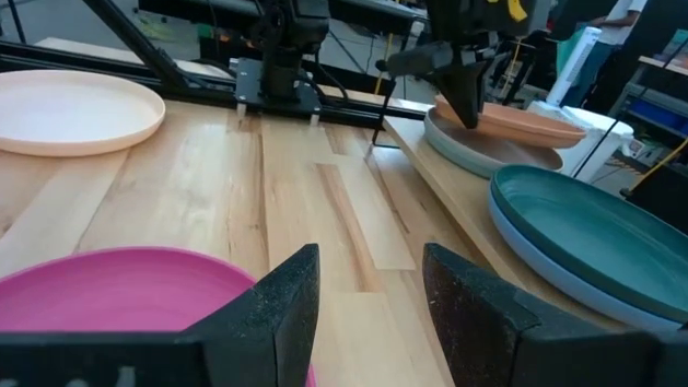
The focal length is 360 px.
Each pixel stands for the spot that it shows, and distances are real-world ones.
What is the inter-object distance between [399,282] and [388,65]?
0.674ft

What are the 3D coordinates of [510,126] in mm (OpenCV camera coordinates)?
(190, -77, 403)

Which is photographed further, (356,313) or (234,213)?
(234,213)

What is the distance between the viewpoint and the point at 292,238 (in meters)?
0.311

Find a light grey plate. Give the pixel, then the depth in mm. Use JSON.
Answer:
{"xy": [459, 148], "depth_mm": 402}

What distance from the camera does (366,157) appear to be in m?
0.477

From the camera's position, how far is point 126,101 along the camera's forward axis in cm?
42.8

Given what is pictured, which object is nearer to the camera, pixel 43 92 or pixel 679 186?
pixel 43 92

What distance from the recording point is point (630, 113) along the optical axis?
3.630 m

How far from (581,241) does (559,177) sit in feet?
0.252

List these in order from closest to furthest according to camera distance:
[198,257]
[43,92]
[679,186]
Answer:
[198,257]
[43,92]
[679,186]

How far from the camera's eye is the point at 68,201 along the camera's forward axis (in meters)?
0.282

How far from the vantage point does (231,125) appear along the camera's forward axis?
0.462 meters

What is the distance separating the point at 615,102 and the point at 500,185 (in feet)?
15.244

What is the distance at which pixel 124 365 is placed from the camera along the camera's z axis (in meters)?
0.035

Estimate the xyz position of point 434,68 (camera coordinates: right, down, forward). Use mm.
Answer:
(84, -115, 326)

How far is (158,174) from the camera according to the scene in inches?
13.39

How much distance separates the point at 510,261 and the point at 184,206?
279 millimetres
